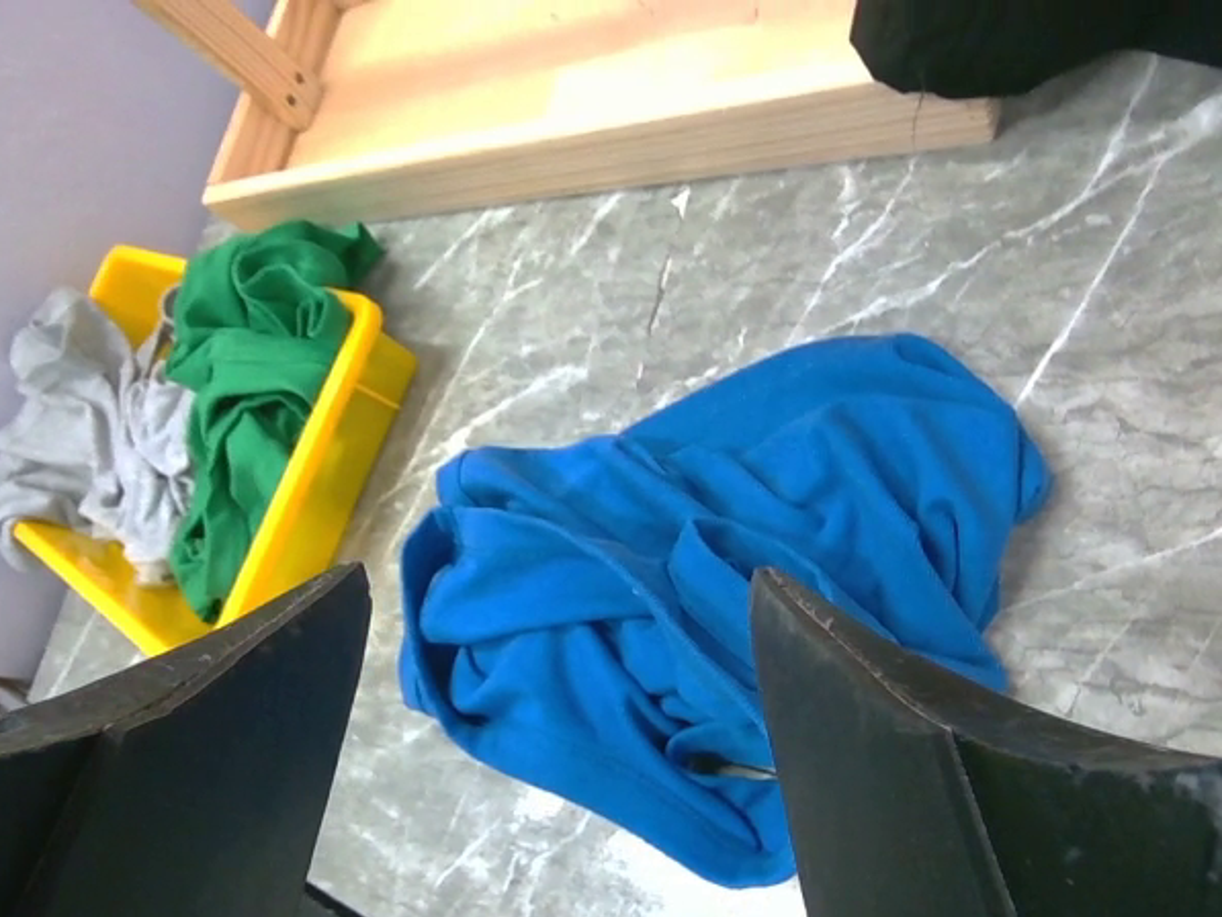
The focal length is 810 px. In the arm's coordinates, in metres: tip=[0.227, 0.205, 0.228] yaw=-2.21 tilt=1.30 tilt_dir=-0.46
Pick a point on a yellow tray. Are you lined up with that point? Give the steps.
Yellow tray: at (306, 522)
Spot straight below the gripper: (872, 700)
Offset right in the image ≈ -0.302 m
Offset up in the image ≈ 0.114 m
Image right, in the arm's axes = (cos(yaw), sin(yaw)) = (cos(-2.21), sin(-2.21)) = (-0.597, -0.803)
Image up, in the arm's axes = (-sin(yaw), cos(yaw)) = (0.803, -0.597)
Move = offset right × image right + offset up × image up = -0.302 × (-0.597, -0.803) + 0.114 × (0.803, -0.597) = (0.272, 0.174) m
Target = tip + move = (0.227, 0.205) + (0.272, 0.174) = (0.499, 0.379) m
Distance to move = √(0.272² + 0.174²) = 0.323 m
Lined up (within 0.02 m)? 0.323 ≥ 0.02, so no
